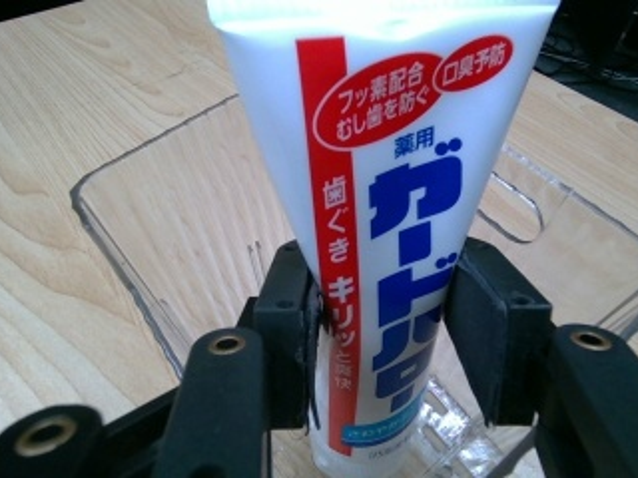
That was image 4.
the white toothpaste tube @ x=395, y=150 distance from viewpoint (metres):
0.063
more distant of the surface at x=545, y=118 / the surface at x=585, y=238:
surface at x=545, y=118
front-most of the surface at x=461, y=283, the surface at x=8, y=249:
surface at x=461, y=283
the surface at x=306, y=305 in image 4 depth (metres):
0.077
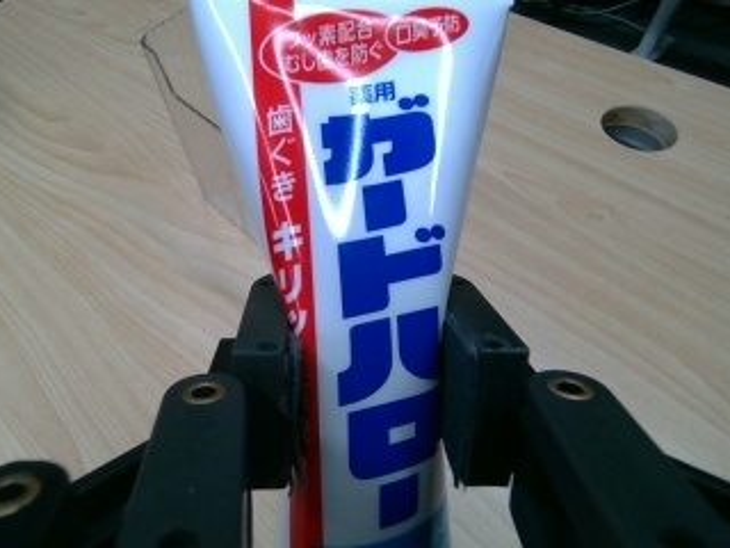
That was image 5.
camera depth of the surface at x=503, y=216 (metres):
0.313
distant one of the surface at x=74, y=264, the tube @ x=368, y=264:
surface at x=74, y=264
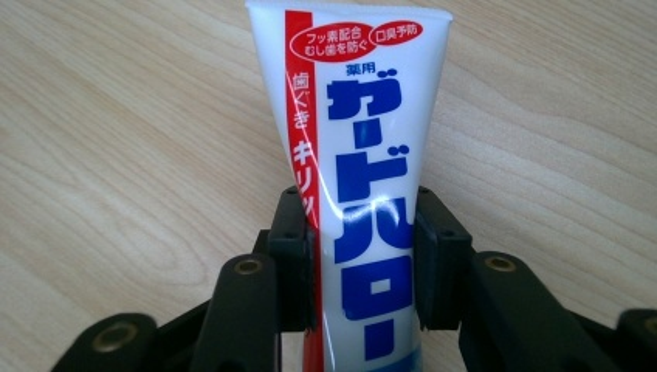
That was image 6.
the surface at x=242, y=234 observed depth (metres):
0.136
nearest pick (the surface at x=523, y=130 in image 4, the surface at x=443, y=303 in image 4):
surface at x=443, y=303 in image 4
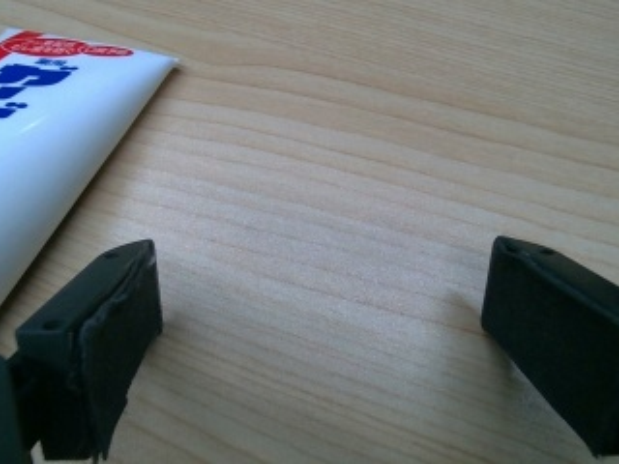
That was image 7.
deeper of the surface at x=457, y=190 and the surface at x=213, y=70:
surface at x=213, y=70
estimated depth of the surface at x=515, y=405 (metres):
0.099
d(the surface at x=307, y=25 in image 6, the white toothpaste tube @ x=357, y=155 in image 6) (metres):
0.031
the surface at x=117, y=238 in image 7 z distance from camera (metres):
0.114
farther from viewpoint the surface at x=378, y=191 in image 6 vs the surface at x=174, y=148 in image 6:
surface at x=174, y=148 in image 6
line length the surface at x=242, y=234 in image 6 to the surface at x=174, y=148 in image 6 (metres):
0.048
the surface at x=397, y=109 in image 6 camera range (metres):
0.077
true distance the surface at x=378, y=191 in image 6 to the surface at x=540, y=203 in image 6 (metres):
0.087
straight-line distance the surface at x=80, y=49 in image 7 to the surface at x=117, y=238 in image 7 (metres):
0.066
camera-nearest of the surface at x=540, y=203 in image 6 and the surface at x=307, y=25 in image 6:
surface at x=307, y=25 in image 6
